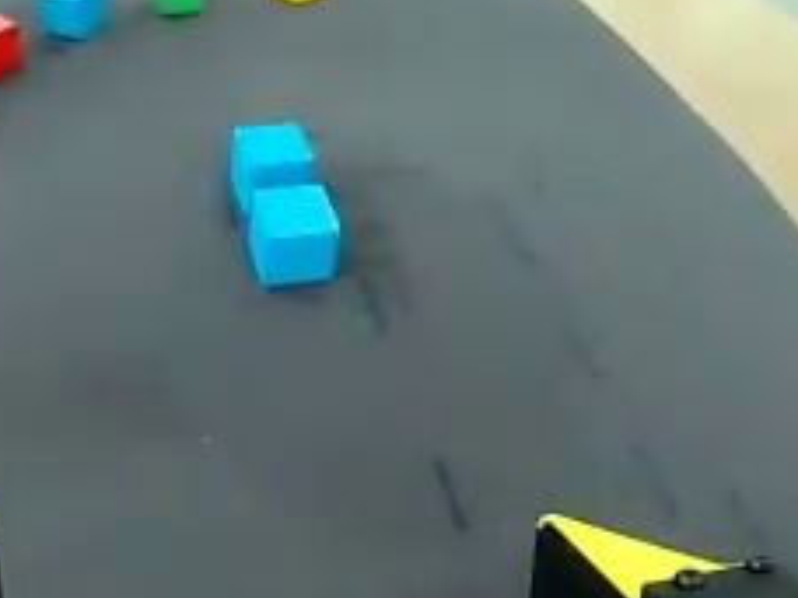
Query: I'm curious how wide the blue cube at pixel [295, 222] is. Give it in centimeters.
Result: 3.6 cm
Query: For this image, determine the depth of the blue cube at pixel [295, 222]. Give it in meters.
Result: 0.293 m
